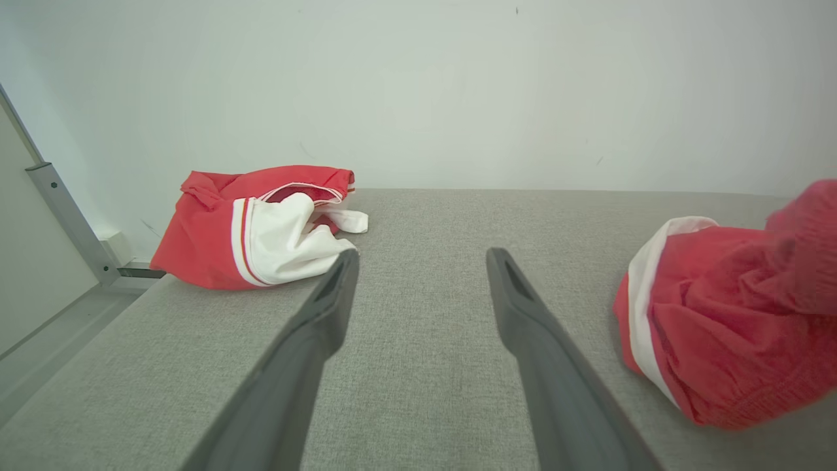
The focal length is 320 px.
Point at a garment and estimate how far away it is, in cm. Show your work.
Pixel: (257, 223)
Edge pixels: (165, 233), (367, 221)
Size in the image = sqrt((367 - 165)**2 + (233 - 221)**2) = 202 px
Actual size ~ 20.0 cm
Distance = focal length * actual size / size in the image = 320 * 20.0 / 202 = 31.7 cm
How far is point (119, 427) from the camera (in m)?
0.200
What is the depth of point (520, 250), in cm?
32.2
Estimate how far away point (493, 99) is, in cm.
57.8
